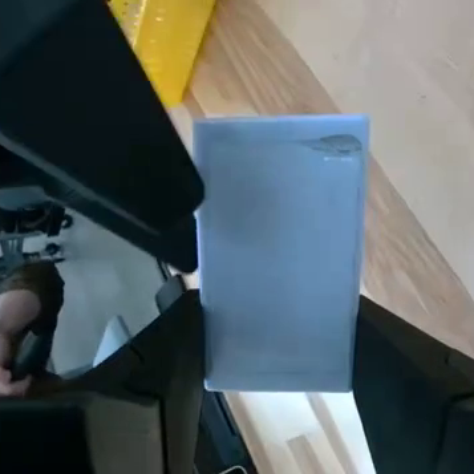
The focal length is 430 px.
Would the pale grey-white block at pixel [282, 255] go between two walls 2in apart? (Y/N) Y
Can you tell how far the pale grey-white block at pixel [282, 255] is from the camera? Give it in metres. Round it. approx. 0.09m
